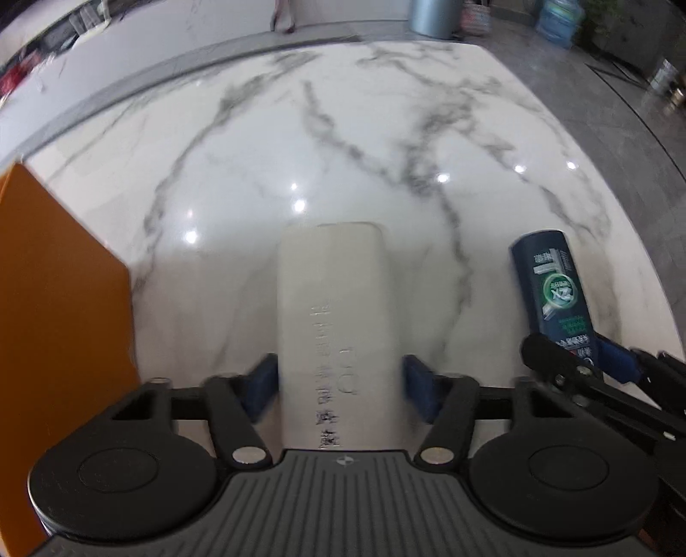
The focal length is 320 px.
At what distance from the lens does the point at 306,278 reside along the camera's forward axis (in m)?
0.135

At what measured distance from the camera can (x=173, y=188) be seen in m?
0.200

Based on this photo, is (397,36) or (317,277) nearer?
(317,277)

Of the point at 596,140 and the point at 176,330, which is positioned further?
the point at 596,140

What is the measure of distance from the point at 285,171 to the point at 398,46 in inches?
9.28

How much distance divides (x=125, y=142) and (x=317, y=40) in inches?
45.27

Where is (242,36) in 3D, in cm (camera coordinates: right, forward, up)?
(-44.3, 102.5, 109.0)

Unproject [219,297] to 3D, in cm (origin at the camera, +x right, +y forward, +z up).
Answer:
(-6.9, 16.9, -0.7)

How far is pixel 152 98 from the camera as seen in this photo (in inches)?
9.94

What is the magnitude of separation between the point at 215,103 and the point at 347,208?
17.4cm

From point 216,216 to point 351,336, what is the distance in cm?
12.4

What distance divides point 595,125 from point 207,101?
1421 millimetres

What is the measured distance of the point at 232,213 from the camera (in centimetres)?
19.1

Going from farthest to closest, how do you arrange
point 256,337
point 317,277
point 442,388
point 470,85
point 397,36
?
1. point 397,36
2. point 470,85
3. point 256,337
4. point 317,277
5. point 442,388

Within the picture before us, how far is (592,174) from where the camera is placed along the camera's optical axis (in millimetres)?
220

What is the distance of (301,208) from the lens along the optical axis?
19.2 centimetres

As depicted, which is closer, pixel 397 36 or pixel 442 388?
pixel 442 388

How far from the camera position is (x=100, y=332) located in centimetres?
12.0

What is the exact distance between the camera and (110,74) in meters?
0.897

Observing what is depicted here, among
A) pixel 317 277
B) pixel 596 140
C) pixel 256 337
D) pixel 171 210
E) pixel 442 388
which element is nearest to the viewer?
pixel 442 388

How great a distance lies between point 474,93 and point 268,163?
21.3 cm

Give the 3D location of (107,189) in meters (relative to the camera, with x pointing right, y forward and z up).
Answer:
(-0.196, 0.203, 0.080)

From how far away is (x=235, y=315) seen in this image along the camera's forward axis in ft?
0.542
